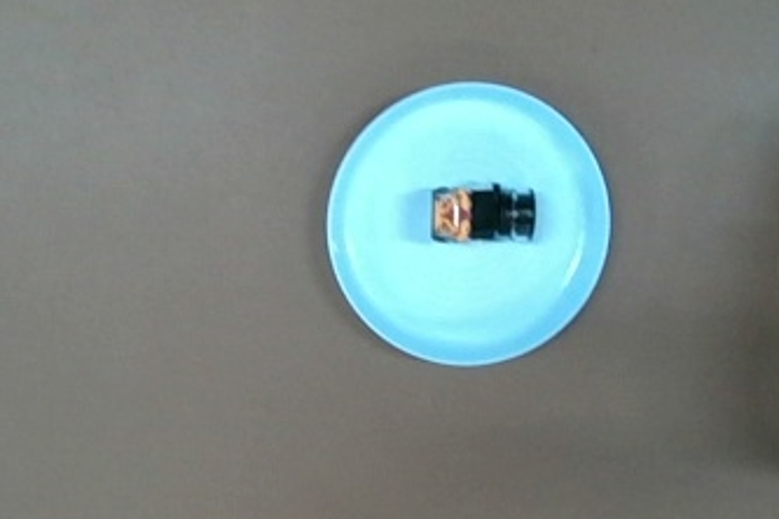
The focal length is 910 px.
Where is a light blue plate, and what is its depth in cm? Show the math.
Location: (455, 305)
Edges: (328, 223), (609, 223)
Span in pixels = 609 − 328 = 281 px
True span ≈ 18.5 cm
Depth = focal length × true span / span in pixels = 910 × 18.5 / 281 = 59.9 cm
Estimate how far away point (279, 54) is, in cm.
60.1
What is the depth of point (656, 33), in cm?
59.1
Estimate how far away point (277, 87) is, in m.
0.605
